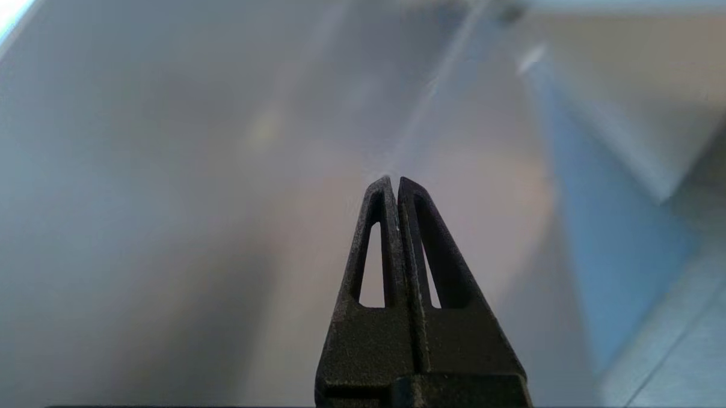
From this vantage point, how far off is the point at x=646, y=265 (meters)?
0.843 m
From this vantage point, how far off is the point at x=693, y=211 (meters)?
0.958 m
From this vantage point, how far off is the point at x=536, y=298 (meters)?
0.687 m
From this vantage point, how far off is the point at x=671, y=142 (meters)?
0.818 m
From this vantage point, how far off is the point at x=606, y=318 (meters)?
0.840 m
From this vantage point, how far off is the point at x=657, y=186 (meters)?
0.848 m
